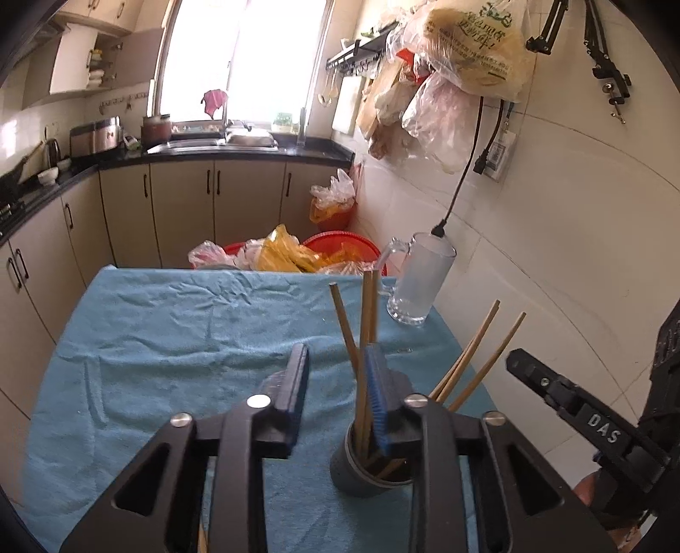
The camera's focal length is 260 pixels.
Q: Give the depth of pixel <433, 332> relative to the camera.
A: 45.4cm
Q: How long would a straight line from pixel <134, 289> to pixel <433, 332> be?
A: 55.5cm
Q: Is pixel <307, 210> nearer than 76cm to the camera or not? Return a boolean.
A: False
